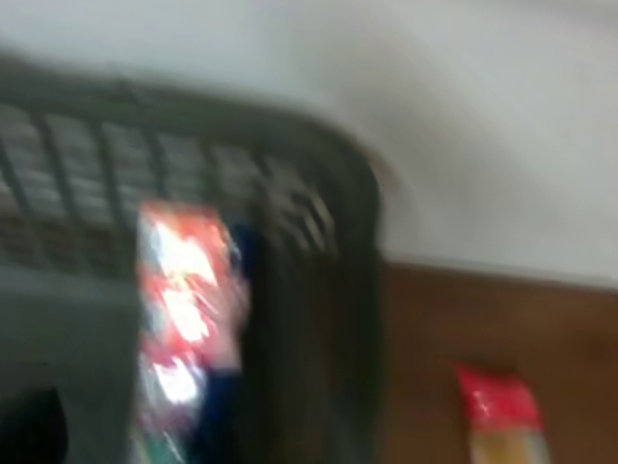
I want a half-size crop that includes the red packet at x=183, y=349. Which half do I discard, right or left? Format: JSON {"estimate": "right"}
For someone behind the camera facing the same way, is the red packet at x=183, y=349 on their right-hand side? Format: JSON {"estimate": "no"}
